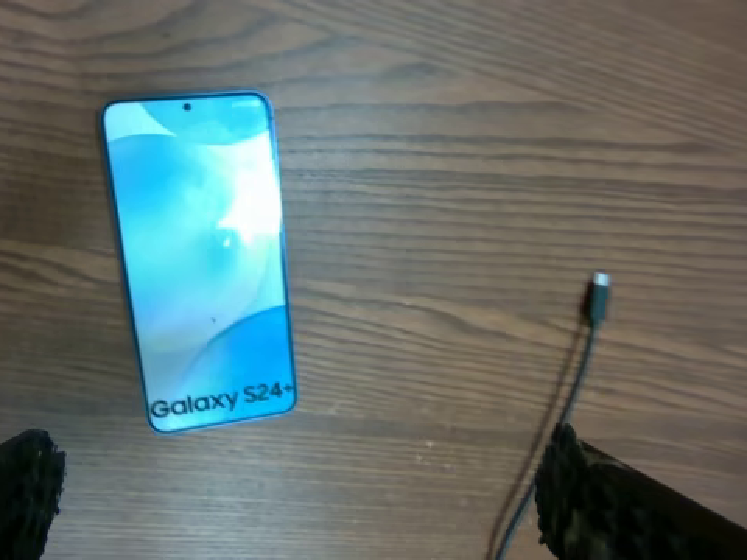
[INFO] the phone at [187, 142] from gripper fingertips: 0.170 metres
